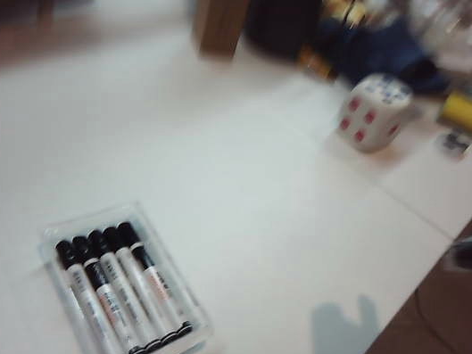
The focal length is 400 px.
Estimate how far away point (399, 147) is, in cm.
67.9
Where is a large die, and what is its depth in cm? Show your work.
Pixel: (375, 111)
Edges: (350, 93), (399, 130)
Size in pixels = √((399 - 350)² + (130 - 93)²) = 61 px
Physical size ≈ 9.5 cm
Distance from the camera = focal length · physical size / size in pixels = 400 · 9.5 / 61 = 62.3 cm
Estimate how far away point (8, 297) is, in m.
0.371
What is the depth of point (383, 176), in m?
0.619
